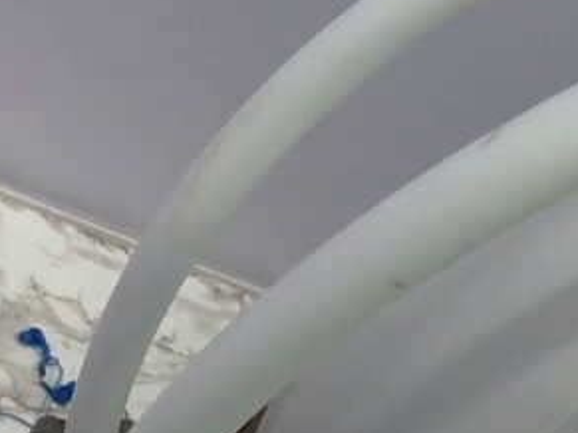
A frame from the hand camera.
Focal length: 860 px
[INFO] camera range to the spot at (318,310) (centimeters): 7.3
[INFO] excess range of the spot at (469,96) relative to the spot at (569,332) (centimeters): 73.1
[INFO] dist the spot at (469,96) to the spot at (134,219) (centimeters): 34.1
[INFO] the spot at (251,62) depth beyond the spot at (513,163) (centimeters): 66.6
[INFO] distance from camera to the spot at (6,283) (centimeters): 75.0
[INFO] the spot at (134,219) depth value (centimeters): 89.0
[INFO] dist the spot at (318,310) to the spot at (513,163) (centimeters): 1.9
